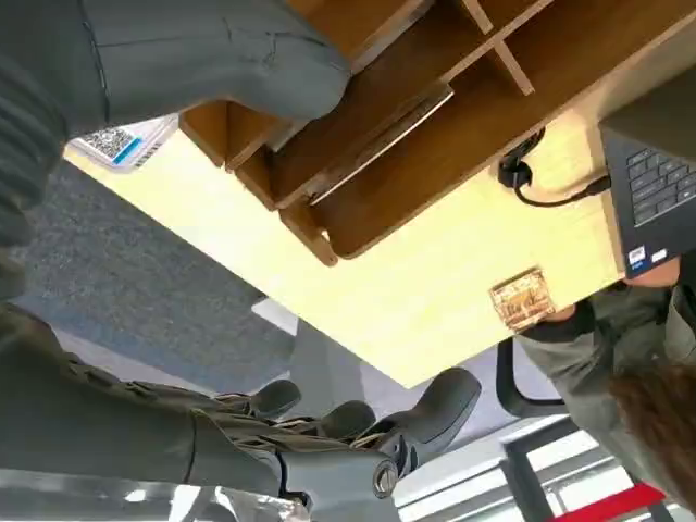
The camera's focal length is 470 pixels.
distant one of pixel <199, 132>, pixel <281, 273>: pixel <281, 273>
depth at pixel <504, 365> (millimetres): 924
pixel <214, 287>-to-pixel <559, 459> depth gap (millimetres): 1044
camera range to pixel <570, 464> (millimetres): 2489
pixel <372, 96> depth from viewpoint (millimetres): 184
